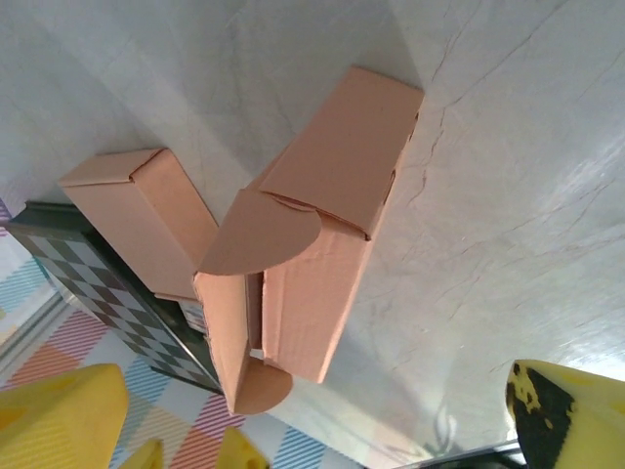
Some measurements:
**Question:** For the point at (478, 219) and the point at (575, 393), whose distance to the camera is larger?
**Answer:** the point at (478, 219)

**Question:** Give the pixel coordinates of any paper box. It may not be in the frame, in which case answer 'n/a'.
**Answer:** (312, 264)

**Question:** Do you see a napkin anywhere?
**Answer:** no

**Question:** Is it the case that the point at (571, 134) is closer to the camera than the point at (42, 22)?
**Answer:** yes

